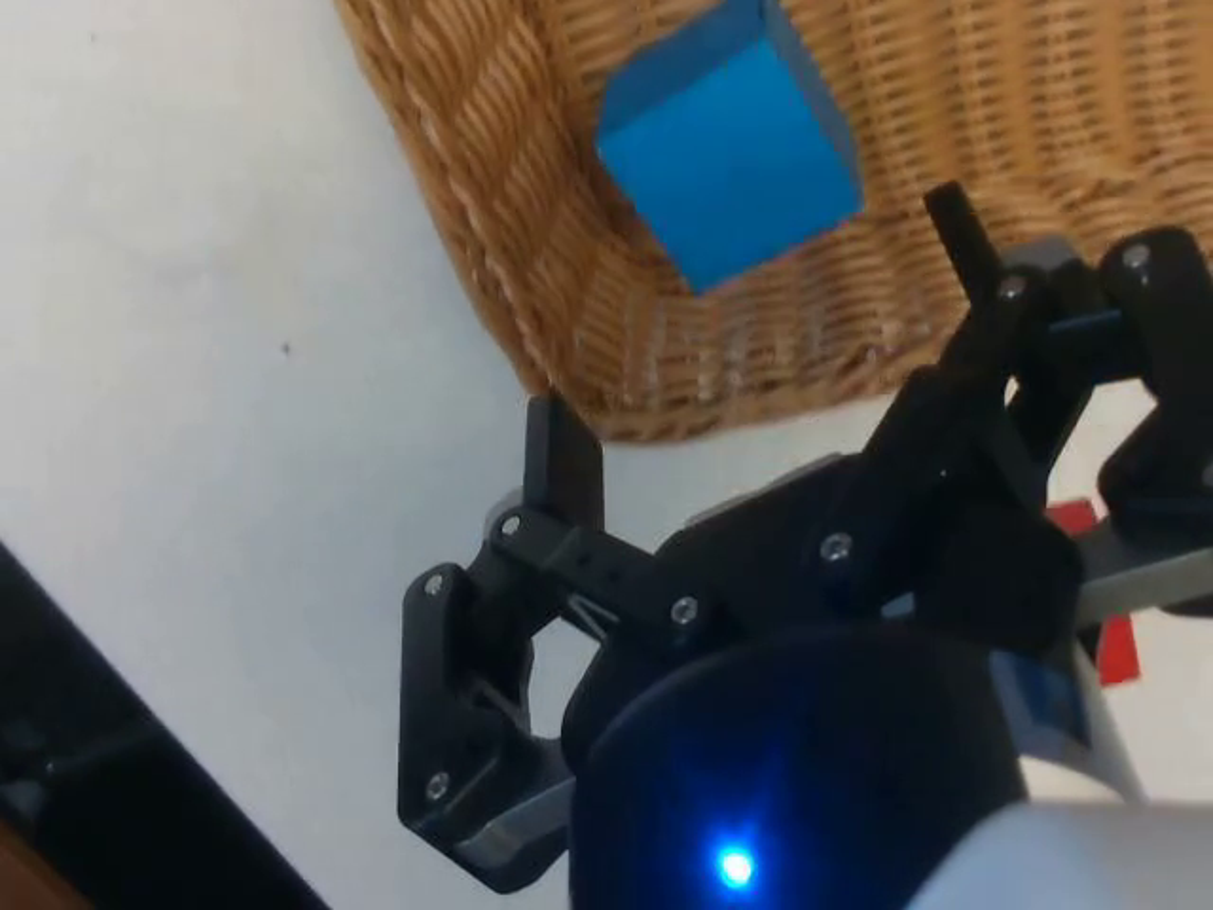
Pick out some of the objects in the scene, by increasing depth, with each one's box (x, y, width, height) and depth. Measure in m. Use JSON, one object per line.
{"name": "blue cube", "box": [597, 0, 265, 292], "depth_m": 0.279}
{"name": "wicker basket", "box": [337, 0, 876, 440], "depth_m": 0.325}

